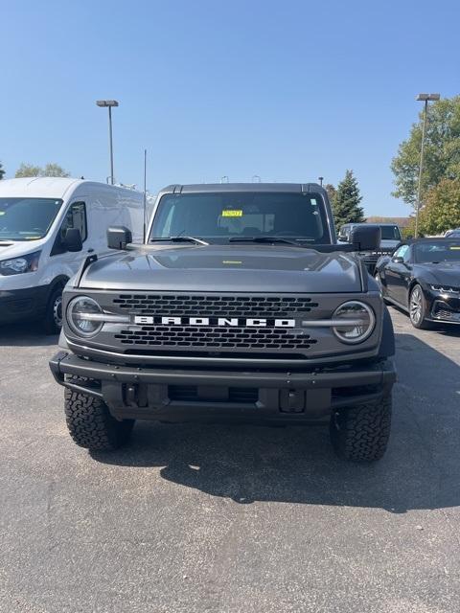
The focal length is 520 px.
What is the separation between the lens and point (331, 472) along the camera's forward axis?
339cm

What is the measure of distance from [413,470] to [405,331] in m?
4.89

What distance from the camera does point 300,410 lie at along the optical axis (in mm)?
2824

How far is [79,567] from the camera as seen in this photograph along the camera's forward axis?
2459 mm

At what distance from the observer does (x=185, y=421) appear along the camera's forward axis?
303cm

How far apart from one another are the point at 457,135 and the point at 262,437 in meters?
72.7

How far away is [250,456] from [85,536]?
4.24ft

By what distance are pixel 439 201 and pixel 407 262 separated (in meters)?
30.7

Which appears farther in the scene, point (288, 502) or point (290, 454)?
point (290, 454)

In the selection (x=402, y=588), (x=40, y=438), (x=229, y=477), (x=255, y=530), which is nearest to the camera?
(x=402, y=588)

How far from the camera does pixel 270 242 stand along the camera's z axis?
426cm

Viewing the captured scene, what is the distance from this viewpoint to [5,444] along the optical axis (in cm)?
383

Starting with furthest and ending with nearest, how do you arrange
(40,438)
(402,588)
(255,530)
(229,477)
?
(40,438)
(229,477)
(255,530)
(402,588)

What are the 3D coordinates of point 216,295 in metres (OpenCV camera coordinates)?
(-0.08, -0.06, 2.82)

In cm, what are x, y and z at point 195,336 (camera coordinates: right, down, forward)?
(-19, 17, 286)

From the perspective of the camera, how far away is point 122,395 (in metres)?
2.91

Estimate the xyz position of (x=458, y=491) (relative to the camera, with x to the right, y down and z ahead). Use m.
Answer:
(1.39, 1.13, 3.16)

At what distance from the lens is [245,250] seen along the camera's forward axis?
381 centimetres

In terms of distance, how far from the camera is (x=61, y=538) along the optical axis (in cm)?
268

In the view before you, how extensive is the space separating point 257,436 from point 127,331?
1545mm

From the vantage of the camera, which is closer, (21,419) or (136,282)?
(136,282)

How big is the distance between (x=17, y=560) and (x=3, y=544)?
184 millimetres
